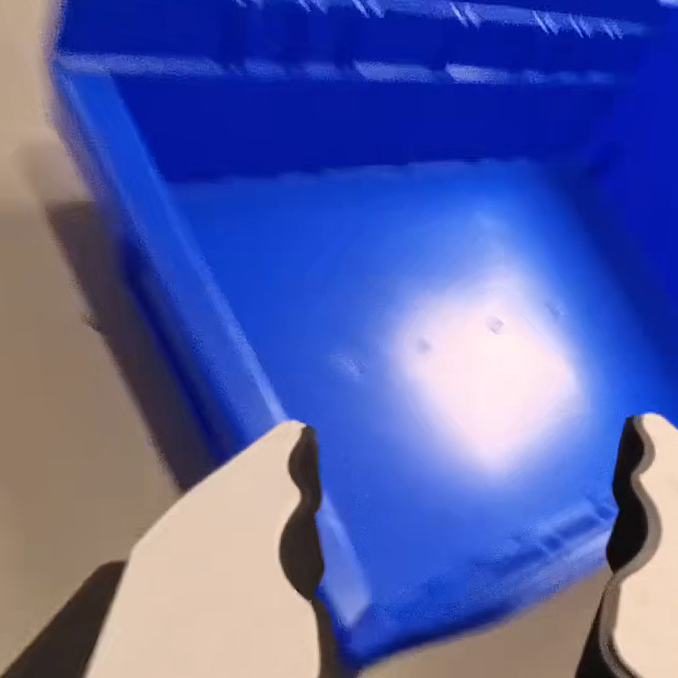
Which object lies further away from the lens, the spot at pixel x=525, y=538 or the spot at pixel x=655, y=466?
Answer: spot at pixel x=525, y=538
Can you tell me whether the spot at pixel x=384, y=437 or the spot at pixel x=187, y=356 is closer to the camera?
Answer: spot at pixel x=187, y=356
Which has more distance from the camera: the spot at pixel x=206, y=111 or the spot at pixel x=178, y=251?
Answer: spot at pixel x=206, y=111
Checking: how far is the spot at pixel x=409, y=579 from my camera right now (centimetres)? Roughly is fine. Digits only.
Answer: 23
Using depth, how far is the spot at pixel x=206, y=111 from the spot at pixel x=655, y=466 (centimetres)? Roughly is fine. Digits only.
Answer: 22
